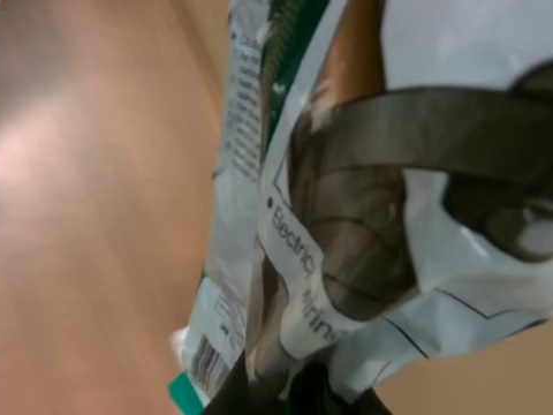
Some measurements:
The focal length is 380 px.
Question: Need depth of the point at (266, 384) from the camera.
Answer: 2.6in.

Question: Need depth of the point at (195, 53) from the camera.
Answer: 24.7in.

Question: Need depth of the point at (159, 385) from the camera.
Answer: 15.9in.

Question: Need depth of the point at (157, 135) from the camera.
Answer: 20.6in.

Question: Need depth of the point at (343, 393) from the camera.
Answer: 2.4in.

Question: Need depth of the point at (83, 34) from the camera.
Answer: 20.0in.

